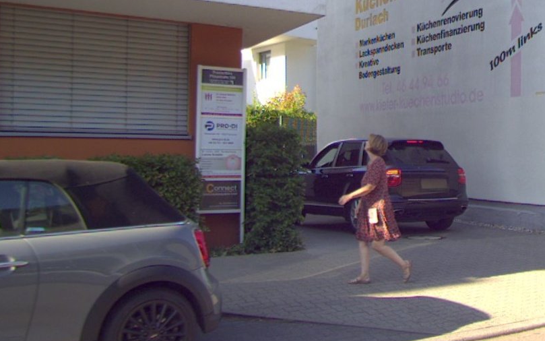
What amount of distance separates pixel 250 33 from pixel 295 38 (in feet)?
65.5

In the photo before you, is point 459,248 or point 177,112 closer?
point 459,248

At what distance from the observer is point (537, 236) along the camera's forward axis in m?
9.51

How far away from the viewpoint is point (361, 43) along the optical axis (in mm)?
18099

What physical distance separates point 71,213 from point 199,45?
5.36 metres

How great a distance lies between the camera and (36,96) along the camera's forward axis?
9.15 m

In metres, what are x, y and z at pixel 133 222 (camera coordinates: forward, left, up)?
(4.77, 0.90, -0.33)

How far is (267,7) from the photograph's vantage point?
917cm

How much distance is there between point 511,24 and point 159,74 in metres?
6.83

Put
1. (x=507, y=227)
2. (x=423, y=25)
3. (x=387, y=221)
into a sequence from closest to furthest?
(x=387, y=221) → (x=507, y=227) → (x=423, y=25)

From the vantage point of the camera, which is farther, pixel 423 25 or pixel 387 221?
pixel 423 25

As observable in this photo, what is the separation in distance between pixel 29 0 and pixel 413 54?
9143mm

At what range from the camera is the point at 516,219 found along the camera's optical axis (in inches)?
471

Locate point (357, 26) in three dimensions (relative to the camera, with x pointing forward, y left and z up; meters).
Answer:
(18.31, -2.38, 3.86)

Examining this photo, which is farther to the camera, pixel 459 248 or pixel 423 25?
pixel 423 25

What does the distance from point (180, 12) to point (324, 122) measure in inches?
436

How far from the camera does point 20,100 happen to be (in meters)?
9.06

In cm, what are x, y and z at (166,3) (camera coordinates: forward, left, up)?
(934, 138, 218)

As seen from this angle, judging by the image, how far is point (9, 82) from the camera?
904 cm

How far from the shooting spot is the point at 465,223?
1107 cm

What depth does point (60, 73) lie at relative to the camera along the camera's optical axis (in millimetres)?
9215

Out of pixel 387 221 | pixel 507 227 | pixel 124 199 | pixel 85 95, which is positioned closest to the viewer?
pixel 124 199

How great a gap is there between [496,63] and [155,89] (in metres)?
6.85
